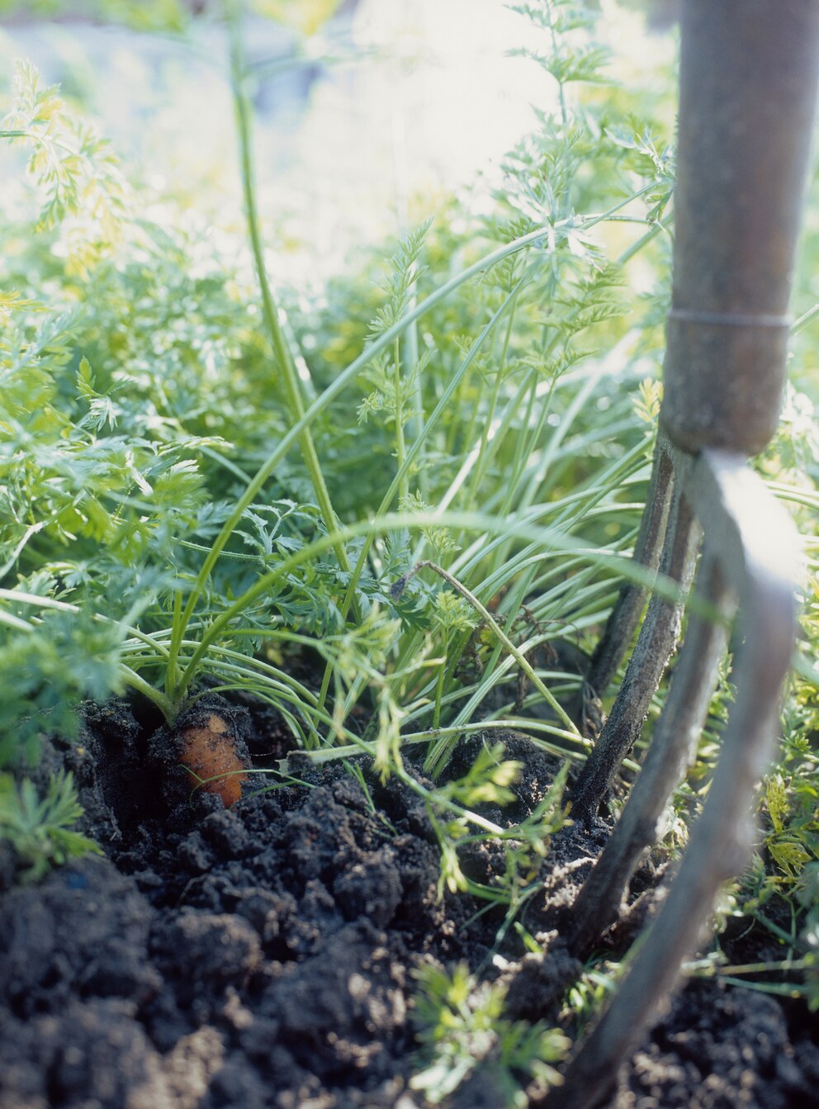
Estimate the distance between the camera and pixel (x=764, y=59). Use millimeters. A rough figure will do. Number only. 345
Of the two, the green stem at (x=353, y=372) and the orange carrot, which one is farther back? orange carrot
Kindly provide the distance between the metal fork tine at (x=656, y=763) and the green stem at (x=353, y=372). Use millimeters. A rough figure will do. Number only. 195
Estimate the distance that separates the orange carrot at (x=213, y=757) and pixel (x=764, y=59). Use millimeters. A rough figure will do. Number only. 364
